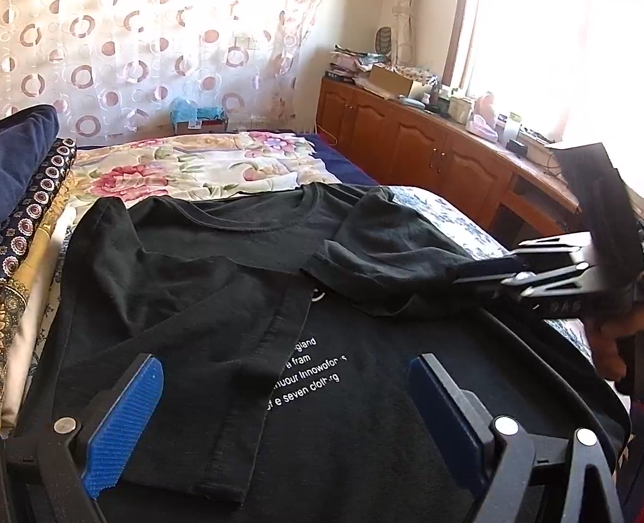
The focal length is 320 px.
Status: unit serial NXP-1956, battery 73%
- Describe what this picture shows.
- A black T-shirt with white printed text lies partly folded on a bed, with gripper jaws in front, another gripper at the right, and a wooden cabinet behind.
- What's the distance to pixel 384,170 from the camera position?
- Approximately 185 cm
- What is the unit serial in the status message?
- NXP-1956
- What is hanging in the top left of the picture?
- A pale curtain with circle patterns
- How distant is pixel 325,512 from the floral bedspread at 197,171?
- Approximately 108 cm
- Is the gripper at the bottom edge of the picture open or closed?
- The gripper is open.
